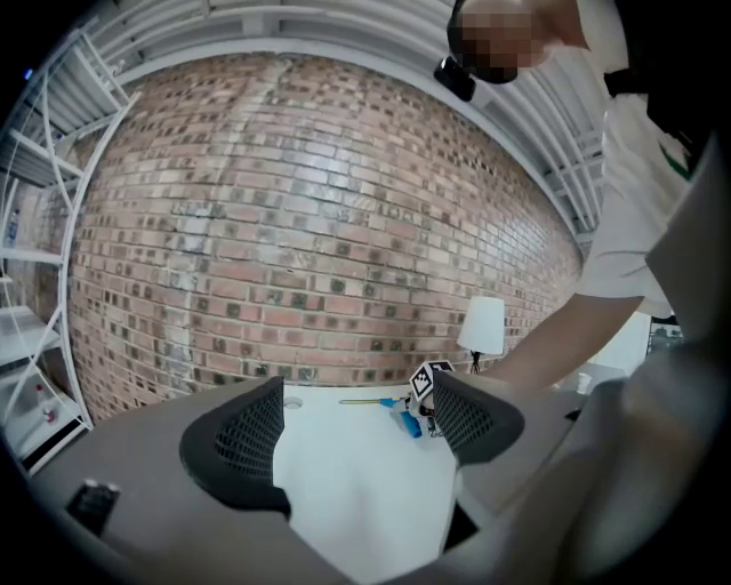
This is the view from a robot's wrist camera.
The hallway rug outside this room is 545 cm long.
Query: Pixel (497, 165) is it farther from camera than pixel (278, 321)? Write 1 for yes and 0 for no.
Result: 1
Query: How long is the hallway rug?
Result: The hallway rug is 545 cm long.
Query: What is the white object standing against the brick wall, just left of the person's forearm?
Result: It is a lamp with a white shade.
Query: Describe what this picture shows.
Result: A wide fisheye view past two dark gripper fingers shows a person reaching over a white surface in a room with a brick wall.
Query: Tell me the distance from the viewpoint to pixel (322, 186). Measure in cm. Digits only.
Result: 52.9
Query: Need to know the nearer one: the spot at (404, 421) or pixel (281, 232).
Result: spot at (404, 421)
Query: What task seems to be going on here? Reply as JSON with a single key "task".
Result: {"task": "handling small tools on a white surface"}
